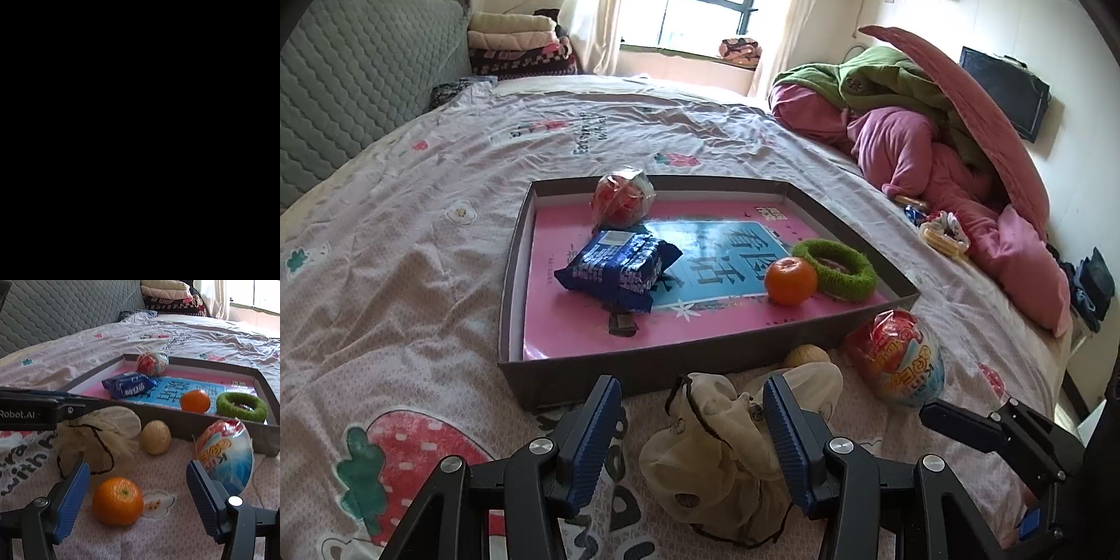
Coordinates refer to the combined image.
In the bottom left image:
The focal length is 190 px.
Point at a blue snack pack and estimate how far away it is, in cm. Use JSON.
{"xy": [129, 387], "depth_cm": 28.3}
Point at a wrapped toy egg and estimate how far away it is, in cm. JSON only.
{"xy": [152, 363], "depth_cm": 34.0}
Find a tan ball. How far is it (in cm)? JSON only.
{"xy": [157, 436], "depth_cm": 17.9}
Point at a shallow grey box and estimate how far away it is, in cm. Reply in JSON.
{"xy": [268, 438], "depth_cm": 16.2}
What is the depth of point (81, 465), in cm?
10.7
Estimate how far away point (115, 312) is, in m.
1.299
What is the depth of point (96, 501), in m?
0.129
